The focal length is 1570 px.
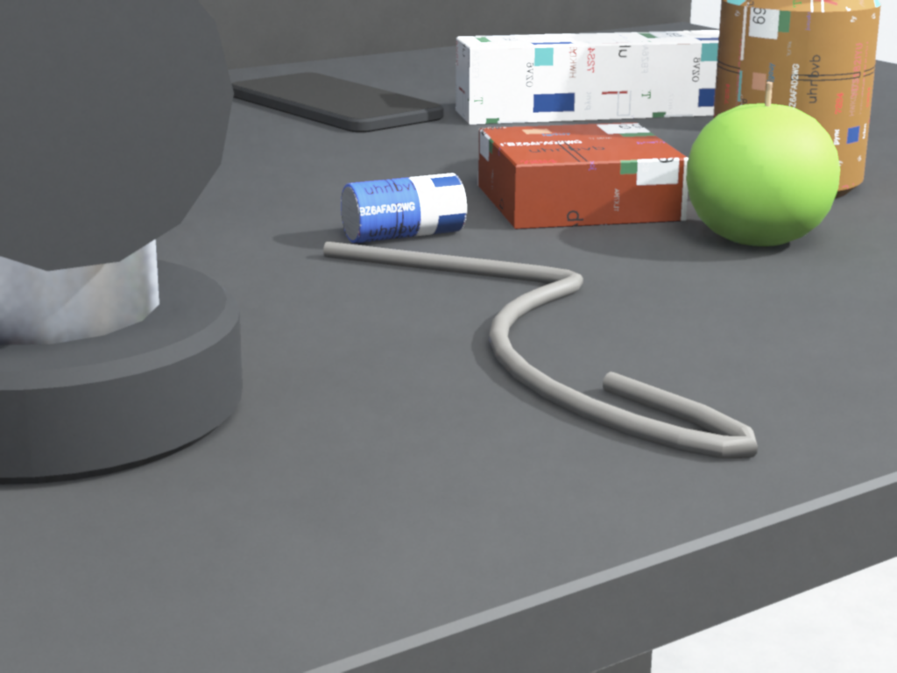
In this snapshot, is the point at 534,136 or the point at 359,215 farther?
the point at 534,136

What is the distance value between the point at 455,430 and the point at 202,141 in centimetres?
12.0

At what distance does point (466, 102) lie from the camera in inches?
36.16

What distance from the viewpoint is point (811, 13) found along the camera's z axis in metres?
0.722

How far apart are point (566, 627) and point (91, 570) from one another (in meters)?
0.124

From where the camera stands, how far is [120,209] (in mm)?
446

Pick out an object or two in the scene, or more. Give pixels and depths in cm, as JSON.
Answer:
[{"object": "phone", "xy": [337, 102], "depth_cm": 93.4}]

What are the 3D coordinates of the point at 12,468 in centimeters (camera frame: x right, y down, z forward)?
(-12.5, 3.8, 44.9)

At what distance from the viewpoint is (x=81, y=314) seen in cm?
46.7

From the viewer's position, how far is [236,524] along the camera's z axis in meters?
0.432

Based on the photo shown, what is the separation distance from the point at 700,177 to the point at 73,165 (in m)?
0.317

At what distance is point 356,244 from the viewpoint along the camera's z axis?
68.6 cm

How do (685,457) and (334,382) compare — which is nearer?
(685,457)

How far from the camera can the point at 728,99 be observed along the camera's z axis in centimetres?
75.8

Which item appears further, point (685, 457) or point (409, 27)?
point (409, 27)

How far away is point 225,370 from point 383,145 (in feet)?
1.295

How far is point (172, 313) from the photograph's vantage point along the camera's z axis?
0.492m

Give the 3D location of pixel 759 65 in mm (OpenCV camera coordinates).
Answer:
(146, -128, 739)
